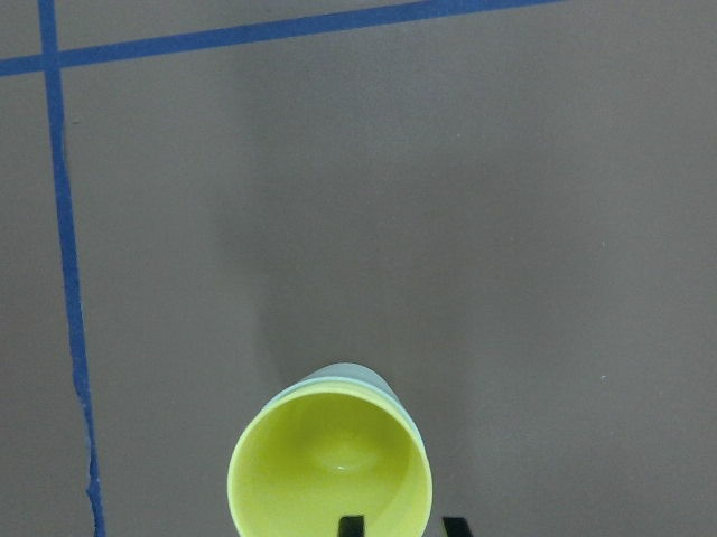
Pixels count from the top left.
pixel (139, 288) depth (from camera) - 30.6 cm
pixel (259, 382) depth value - 30.2 cm
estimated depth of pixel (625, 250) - 28.7 cm
